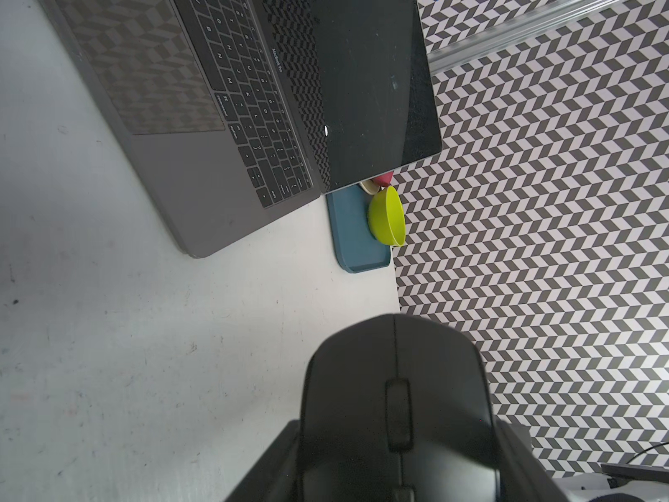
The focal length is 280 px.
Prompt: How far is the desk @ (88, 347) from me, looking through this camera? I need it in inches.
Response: 7.2 inches

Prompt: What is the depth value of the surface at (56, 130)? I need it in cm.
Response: 18.4 centimeters

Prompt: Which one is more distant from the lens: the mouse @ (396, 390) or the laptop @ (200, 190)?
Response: the laptop

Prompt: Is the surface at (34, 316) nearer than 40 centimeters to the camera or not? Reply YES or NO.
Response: YES

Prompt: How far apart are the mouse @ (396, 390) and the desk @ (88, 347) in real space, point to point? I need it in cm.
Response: 19.2 centimeters

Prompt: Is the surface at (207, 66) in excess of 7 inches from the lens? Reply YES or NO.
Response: YES

